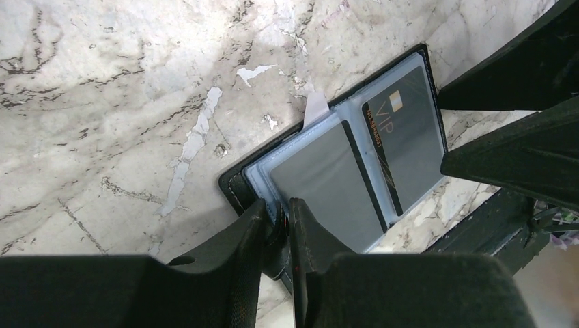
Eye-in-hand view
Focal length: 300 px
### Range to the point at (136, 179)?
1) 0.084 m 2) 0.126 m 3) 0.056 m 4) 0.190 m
2

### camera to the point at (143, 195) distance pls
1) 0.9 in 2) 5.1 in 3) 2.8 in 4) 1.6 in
2

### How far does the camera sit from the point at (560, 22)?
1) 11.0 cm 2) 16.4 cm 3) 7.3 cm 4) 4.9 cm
2

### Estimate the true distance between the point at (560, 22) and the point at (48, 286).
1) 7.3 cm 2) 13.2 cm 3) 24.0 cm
3

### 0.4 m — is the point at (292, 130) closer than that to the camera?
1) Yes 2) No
1

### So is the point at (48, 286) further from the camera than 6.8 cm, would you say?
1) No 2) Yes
1

